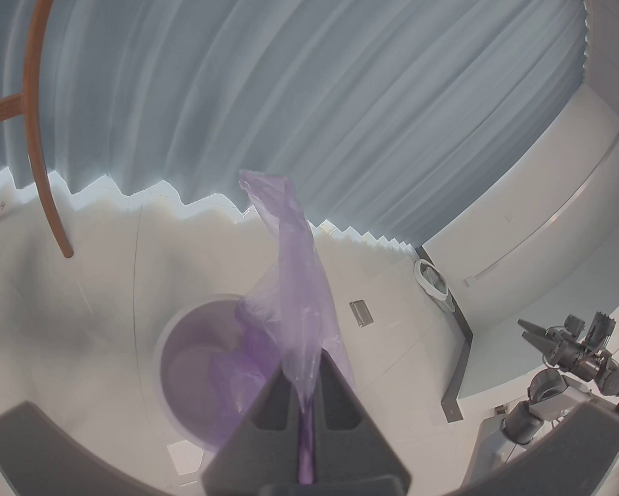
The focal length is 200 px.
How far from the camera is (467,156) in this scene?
923mm

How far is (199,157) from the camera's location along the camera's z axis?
47.5 centimetres

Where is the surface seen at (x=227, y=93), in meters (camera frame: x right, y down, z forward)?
(-0.183, -0.349, 0.365)

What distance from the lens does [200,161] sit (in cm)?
49.2

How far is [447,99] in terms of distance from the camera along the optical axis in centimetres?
60.2

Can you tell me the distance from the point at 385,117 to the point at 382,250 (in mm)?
955

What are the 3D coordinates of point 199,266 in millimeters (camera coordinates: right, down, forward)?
(-333, 57, 563)

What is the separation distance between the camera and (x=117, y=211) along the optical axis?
1.528 feet

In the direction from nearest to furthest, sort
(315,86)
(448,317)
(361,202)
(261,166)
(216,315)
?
1. (216,315)
2. (315,86)
3. (261,166)
4. (361,202)
5. (448,317)

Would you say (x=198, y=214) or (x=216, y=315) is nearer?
(x=216, y=315)

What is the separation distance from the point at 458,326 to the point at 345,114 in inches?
79.74

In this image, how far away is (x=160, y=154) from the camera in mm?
478

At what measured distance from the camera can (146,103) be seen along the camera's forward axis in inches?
12.21

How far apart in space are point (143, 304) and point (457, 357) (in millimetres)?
1908

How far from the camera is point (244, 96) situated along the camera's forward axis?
42.4 cm

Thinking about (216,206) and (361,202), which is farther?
(361,202)

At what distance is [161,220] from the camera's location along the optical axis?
0.564 meters

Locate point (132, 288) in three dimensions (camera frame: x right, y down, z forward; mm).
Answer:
(-442, 103, 394)

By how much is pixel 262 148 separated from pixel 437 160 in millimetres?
886

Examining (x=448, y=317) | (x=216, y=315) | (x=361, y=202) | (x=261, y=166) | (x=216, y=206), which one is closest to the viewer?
(x=216, y=315)

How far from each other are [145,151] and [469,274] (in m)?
2.347

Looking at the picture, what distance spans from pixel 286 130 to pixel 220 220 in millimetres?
413
